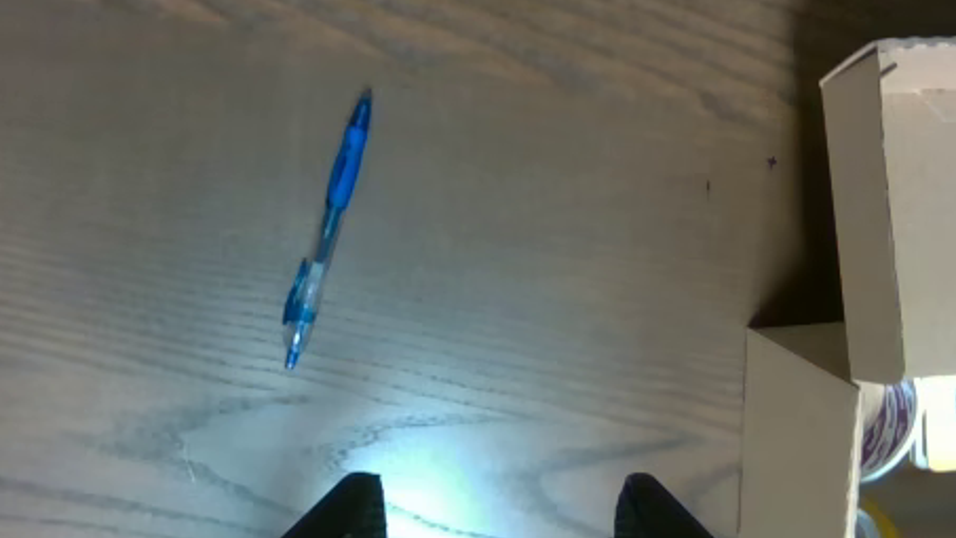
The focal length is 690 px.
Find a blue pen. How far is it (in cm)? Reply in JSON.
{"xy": [304, 296], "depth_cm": 35.1}
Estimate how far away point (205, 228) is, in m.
0.343
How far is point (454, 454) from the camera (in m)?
0.383
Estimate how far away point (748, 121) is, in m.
0.370
